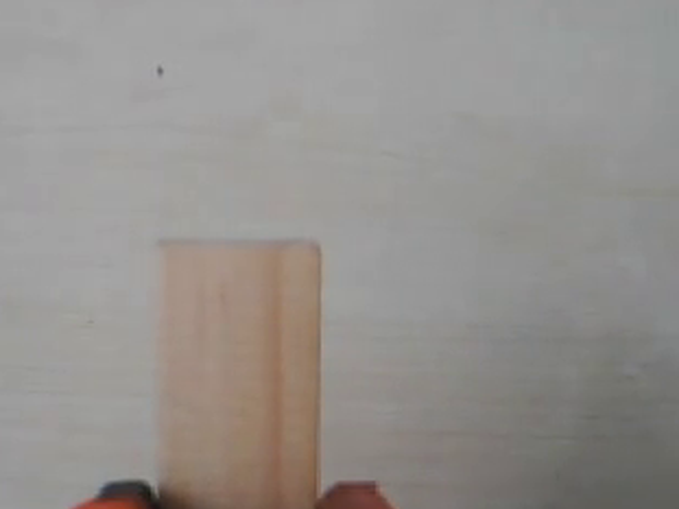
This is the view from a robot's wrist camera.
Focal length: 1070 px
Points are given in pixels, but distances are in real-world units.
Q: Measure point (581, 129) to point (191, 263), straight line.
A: 0.227 m
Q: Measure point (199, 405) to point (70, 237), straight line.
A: 0.168 m
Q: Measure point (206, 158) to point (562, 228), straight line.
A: 0.101 m
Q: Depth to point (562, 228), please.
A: 0.306 m
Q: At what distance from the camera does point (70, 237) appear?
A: 0.263 m
